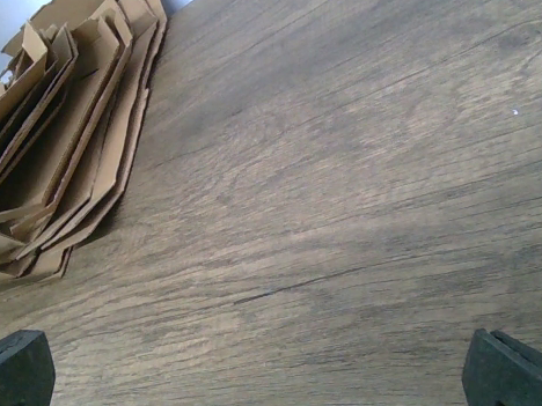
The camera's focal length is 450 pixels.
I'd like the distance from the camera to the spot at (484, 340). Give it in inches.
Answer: 3.5 in
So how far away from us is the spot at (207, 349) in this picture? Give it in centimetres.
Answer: 24.3 cm
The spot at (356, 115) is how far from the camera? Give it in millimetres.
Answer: 268 mm
